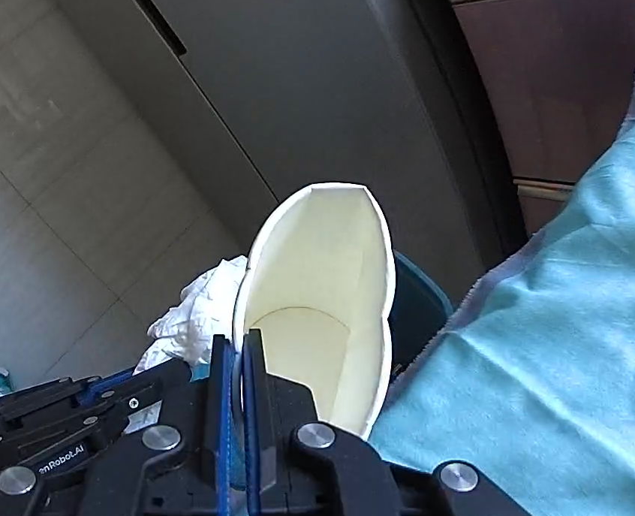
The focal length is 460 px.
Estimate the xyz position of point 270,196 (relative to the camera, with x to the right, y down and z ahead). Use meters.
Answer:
(-0.114, -0.151, 1.127)

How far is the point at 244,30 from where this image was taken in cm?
68.2

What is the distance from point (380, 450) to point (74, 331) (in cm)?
132.9

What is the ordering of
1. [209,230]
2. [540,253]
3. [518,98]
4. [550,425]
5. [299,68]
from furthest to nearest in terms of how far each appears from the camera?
1. [209,230]
2. [299,68]
3. [518,98]
4. [540,253]
5. [550,425]

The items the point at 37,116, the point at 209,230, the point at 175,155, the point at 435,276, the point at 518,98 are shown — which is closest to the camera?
the point at 518,98

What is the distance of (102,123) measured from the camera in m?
1.21

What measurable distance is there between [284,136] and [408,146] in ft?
0.96

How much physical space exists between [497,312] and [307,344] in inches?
4.35

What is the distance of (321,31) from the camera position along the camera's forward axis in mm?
590

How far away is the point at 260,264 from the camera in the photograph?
0.15 meters

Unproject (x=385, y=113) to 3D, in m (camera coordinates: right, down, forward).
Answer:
(0.104, -0.208, 0.649)

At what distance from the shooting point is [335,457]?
0.08 metres

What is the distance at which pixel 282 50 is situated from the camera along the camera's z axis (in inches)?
26.45

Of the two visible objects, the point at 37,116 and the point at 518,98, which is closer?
the point at 518,98

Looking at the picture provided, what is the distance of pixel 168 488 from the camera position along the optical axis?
0.07 m

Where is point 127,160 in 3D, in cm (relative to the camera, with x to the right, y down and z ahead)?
(-56.5, -29.5, 128.4)

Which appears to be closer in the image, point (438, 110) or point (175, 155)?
point (438, 110)

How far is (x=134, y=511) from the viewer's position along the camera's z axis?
0.192 ft

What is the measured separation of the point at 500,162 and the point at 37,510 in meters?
0.78

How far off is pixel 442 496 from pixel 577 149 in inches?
25.30

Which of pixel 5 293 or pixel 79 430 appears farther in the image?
pixel 5 293

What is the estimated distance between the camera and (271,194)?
1.11m

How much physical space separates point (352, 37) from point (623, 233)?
18.72 inches
